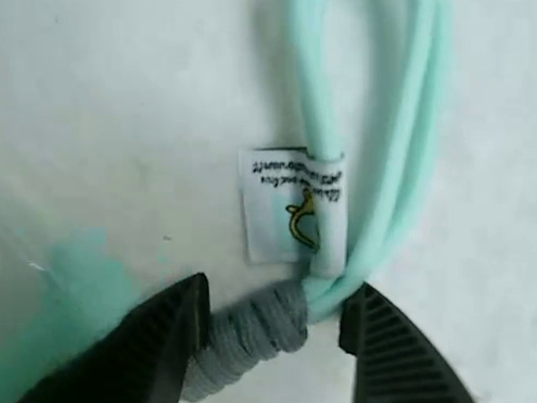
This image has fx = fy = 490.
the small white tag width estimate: 2.8 cm
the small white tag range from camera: 13.6 cm
